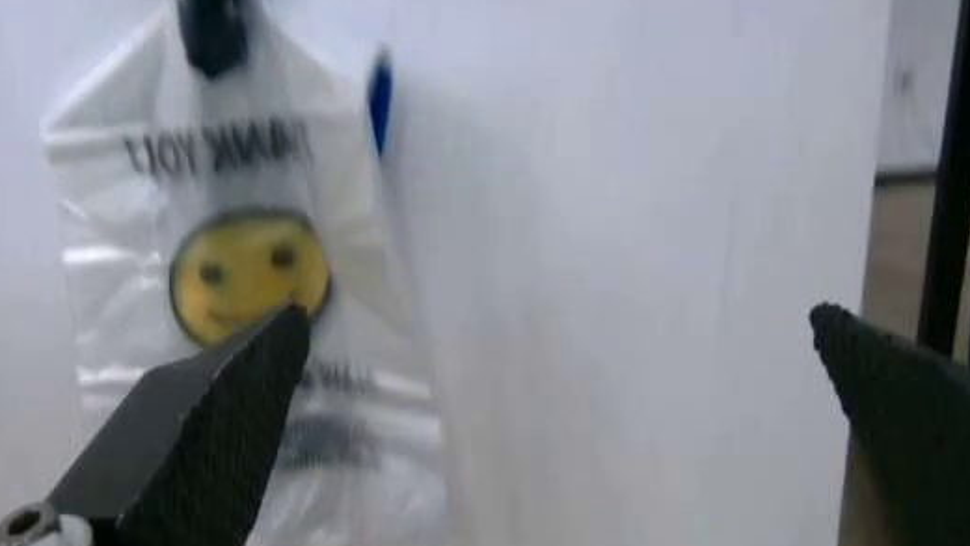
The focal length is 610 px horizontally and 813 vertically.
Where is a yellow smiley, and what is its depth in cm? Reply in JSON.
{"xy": [250, 263], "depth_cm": 47.2}
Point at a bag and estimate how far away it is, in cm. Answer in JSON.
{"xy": [222, 202], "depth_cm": 45.8}
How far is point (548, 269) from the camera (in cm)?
50.1
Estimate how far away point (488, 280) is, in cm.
50.1
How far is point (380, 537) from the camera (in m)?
0.503
